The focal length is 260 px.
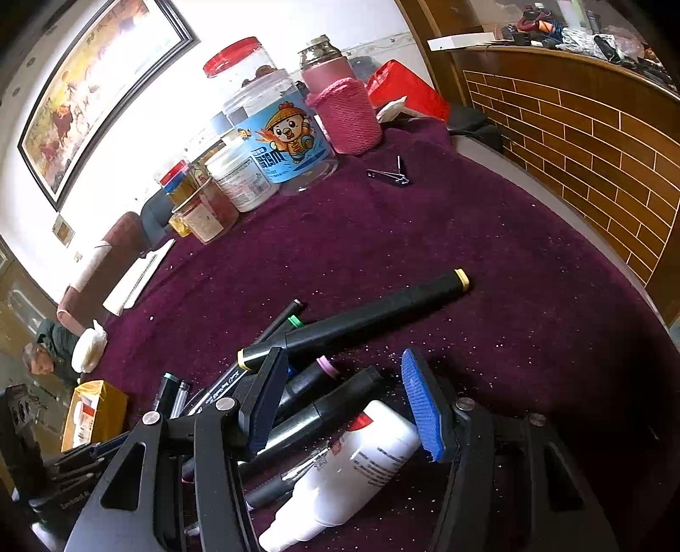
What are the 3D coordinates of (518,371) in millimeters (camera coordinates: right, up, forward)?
(87, -45, 100)

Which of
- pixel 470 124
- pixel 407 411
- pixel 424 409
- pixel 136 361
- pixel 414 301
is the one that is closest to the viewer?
pixel 424 409

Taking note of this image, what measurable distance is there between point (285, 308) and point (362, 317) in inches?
3.11

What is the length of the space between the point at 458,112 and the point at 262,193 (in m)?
0.901

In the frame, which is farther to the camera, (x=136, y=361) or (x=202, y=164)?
(x=202, y=164)

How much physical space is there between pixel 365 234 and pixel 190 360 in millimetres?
202

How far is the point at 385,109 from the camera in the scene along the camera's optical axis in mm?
355

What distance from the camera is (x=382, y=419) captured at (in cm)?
9.0

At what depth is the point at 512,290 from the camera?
0.395 ft

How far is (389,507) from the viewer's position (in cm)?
8.4

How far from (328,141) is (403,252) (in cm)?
23.6

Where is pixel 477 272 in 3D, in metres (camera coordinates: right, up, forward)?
(0.084, 0.003, 0.145)

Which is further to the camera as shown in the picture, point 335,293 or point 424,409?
point 335,293

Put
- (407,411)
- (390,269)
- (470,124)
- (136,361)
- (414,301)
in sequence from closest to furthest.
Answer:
(407,411), (414,301), (390,269), (136,361), (470,124)

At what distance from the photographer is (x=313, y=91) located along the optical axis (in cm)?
27.9

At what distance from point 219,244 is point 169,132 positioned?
1.559 m

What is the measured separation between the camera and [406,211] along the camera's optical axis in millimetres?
216

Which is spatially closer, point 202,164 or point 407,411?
point 407,411

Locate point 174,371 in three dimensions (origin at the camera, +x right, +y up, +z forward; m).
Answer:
(-0.170, -0.096, 0.217)

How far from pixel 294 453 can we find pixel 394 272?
0.132m

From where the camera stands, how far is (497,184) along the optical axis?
0.415ft

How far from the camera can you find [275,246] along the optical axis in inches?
10.90

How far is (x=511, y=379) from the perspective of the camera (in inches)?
3.91
